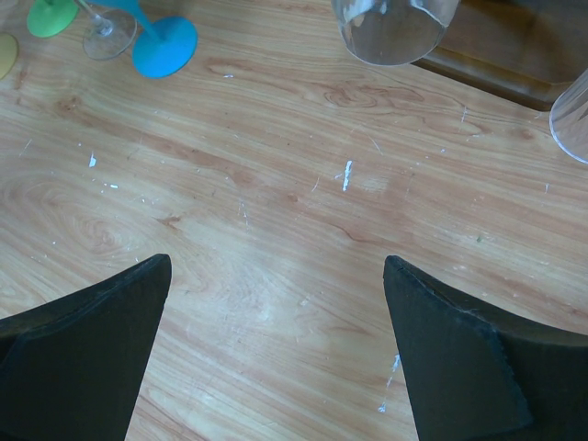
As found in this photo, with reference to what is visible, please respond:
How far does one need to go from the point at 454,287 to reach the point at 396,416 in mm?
95

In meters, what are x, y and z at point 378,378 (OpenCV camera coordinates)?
(0.060, 0.110, 0.244)

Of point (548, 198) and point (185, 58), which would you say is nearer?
point (548, 198)

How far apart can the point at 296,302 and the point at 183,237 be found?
0.11 meters

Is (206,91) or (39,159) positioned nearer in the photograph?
(206,91)

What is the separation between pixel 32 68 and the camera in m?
0.41

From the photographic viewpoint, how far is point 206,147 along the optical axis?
327 millimetres

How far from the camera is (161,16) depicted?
0.39 metres

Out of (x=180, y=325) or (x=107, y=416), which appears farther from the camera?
(x=180, y=325)

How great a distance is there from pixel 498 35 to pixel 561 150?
102mm

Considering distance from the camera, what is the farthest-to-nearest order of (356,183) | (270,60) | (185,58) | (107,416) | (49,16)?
1. (49,16)
2. (185,58)
3. (270,60)
4. (356,183)
5. (107,416)

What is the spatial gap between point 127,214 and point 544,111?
355 millimetres

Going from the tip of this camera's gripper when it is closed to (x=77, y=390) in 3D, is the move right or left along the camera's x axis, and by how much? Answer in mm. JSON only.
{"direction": "left", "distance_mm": 45}

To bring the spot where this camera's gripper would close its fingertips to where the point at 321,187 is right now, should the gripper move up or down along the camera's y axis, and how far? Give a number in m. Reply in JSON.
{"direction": "up", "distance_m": 0.044}

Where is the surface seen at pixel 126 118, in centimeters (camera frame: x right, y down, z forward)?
(-16.6, -10.0, 35.8)

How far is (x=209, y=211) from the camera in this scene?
0.31 meters

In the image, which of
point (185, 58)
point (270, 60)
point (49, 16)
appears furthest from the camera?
point (49, 16)

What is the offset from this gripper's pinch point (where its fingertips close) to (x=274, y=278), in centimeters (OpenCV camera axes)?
(-0.7, 2.8, 13.0)

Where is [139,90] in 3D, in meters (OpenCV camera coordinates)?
(-0.156, -0.131, 0.364)

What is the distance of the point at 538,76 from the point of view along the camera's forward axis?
0.26 m

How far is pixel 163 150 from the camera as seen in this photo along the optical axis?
0.34m

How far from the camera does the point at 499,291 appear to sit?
24.1cm

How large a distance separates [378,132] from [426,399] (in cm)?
22.6

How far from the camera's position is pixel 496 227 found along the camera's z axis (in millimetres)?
252

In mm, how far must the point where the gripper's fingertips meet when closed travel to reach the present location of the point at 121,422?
75

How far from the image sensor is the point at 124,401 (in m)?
0.11

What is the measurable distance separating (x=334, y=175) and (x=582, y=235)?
0.577ft
